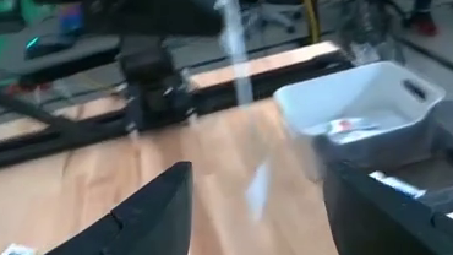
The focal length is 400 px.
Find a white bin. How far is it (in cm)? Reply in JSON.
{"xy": [375, 91], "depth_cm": 62.0}
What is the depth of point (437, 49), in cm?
269.0
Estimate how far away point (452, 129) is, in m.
0.495
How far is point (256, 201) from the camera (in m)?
0.514
